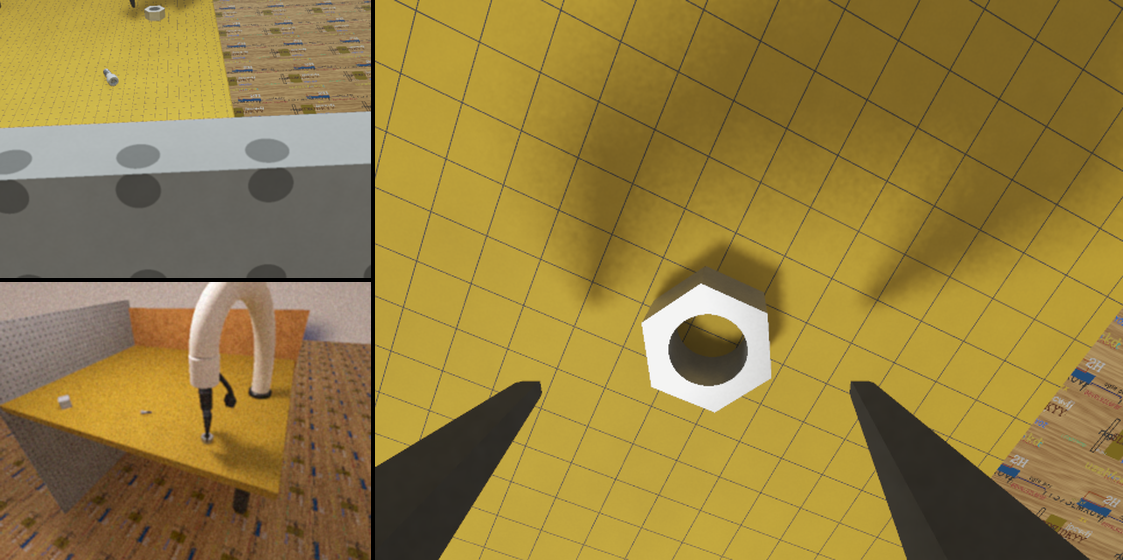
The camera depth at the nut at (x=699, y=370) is 13 cm.
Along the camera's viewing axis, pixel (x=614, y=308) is 13 cm out.
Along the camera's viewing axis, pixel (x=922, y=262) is 13 cm out.
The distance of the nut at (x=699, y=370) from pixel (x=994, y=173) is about 10 cm.
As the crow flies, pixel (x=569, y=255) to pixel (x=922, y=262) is 10 cm.
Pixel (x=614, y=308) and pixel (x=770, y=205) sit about 5 cm from each other.
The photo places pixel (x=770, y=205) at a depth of 12 cm.
